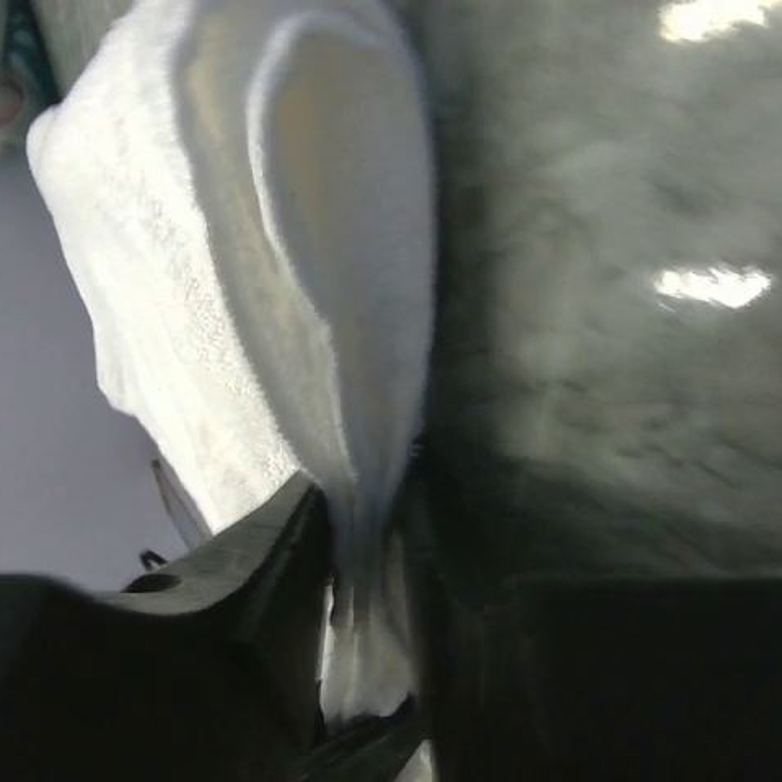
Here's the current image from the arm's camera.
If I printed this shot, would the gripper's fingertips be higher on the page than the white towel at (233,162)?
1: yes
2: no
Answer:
2
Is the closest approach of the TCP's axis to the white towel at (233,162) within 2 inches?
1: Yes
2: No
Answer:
2
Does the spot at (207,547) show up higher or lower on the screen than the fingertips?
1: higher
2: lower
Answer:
2
